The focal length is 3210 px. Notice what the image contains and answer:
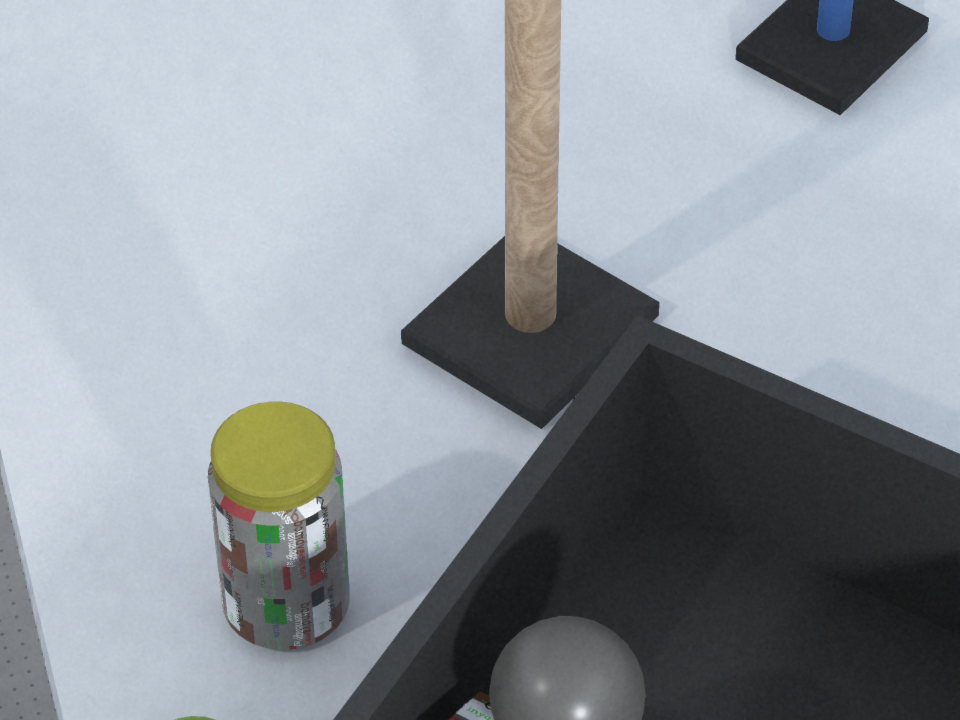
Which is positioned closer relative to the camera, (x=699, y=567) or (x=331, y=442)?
(x=331, y=442)

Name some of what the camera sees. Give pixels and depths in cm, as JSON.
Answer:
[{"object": "jar", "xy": [279, 525], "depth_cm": 153.4}]

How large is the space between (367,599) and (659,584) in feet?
0.489

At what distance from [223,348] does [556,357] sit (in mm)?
183

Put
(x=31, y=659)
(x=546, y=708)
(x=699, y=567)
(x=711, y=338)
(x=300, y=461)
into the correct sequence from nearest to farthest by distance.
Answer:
(x=546, y=708), (x=300, y=461), (x=699, y=567), (x=711, y=338), (x=31, y=659)

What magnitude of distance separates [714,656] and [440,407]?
21.7 cm

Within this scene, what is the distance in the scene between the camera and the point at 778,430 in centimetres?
158.3

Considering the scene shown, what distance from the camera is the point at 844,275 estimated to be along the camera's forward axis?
5.848 ft

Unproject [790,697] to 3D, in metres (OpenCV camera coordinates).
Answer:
(0.154, 0.167, 1.593)

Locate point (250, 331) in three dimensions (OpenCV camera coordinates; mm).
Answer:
(-126, -16, 1758)

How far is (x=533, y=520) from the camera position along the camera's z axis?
5.055 feet

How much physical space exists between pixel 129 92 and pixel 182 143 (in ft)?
0.177

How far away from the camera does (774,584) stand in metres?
1.639

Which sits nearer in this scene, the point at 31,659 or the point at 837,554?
the point at 837,554

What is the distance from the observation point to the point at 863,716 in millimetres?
1585

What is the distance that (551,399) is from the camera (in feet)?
5.595

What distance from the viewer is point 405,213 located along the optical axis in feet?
5.958

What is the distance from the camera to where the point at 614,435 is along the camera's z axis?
160.1 cm
